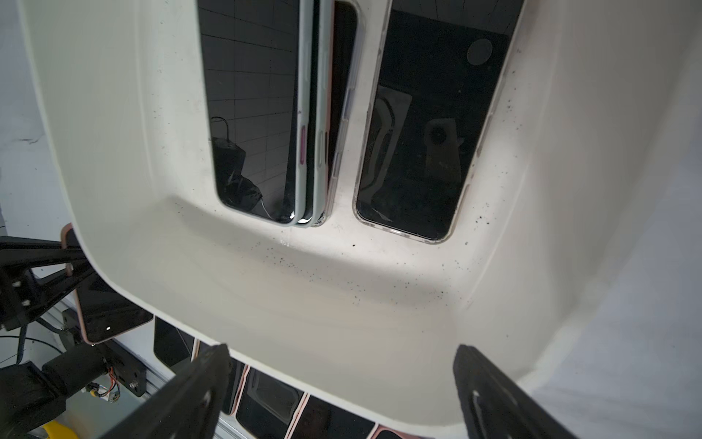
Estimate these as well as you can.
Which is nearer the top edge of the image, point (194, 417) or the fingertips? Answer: The fingertips are nearer the top of the image than point (194, 417).
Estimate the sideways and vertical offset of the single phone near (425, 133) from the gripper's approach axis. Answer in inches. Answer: Shift 2.2 in to the right and 2.4 in up.
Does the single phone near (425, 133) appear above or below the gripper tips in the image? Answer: The single phone near (425, 133) appears above the gripper tips in the image.
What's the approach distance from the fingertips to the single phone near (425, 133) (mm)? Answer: 113 mm from the fingertips.
